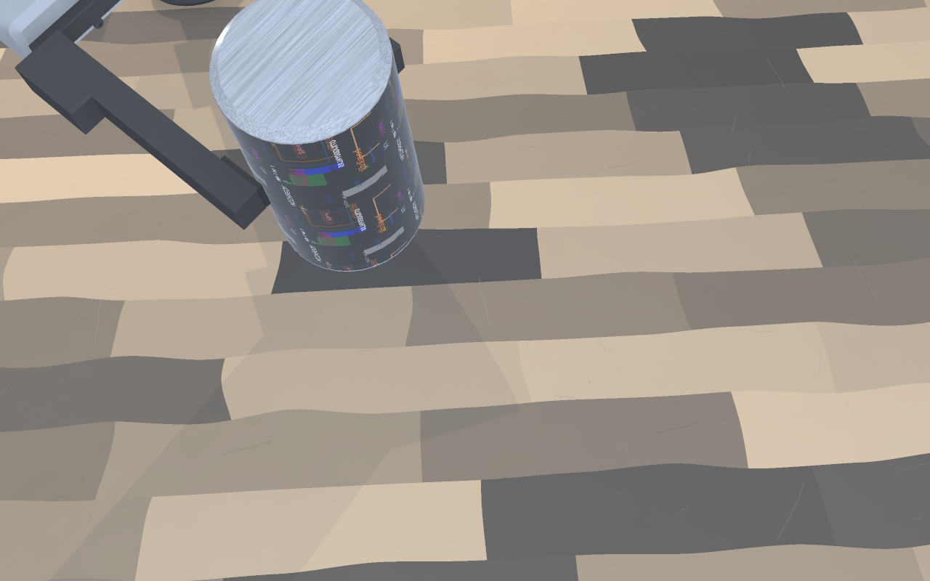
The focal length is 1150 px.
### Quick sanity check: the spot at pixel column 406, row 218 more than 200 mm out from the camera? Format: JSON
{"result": true}

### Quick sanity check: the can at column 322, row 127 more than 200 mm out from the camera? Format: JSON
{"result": true}

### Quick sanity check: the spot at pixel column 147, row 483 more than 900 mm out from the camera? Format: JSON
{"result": false}

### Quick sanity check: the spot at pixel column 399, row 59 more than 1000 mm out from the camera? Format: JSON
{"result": false}

